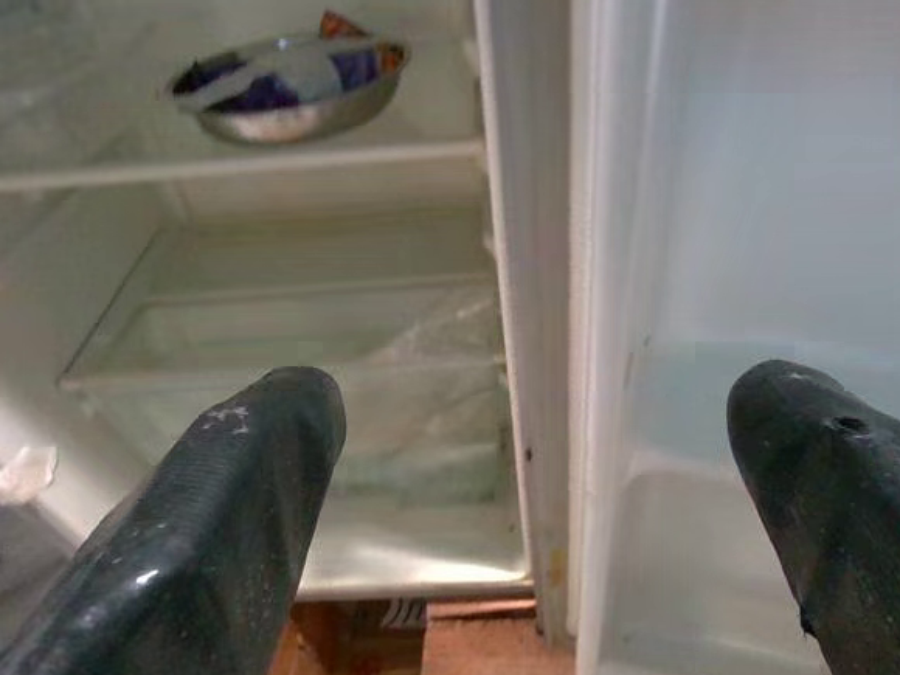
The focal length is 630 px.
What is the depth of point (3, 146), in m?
0.409
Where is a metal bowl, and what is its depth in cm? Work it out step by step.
Location: (287, 93)
Edges: (198, 123), (404, 44)
Size in pixels = √((404 - 198)² + (123 - 44)²) = 221 px
Actual size ≈ 14.5 cm
Depth = focal length · actual size / size in pixels = 630 · 14.5 / 221 = 41.3 cm
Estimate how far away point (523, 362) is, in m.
0.349
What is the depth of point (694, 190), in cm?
22.5
